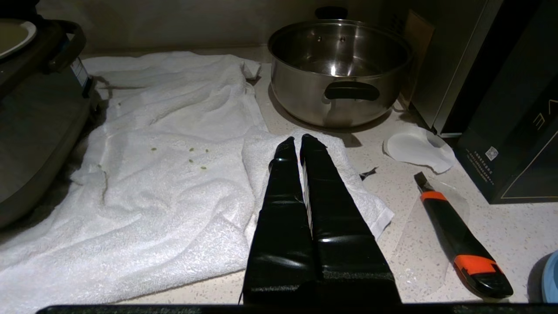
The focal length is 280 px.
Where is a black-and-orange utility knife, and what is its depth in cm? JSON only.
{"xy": [479, 271], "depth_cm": 30.5}
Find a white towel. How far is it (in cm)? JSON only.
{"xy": [146, 231], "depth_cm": 34.8}
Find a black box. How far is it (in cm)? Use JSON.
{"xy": [506, 149], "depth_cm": 37.6}
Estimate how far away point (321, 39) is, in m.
0.60
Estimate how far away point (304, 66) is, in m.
0.59
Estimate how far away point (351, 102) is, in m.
0.44
